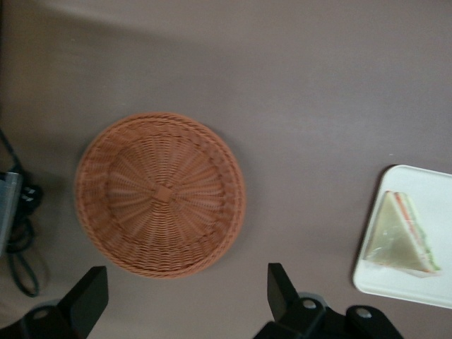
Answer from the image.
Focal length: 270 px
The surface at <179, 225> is 17 millimeters above the table.
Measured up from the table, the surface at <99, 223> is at 36 millimeters.
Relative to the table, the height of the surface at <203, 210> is 16 millimeters.
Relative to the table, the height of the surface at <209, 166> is 17 millimeters.
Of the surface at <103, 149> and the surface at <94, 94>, the surface at <103, 149> is higher.
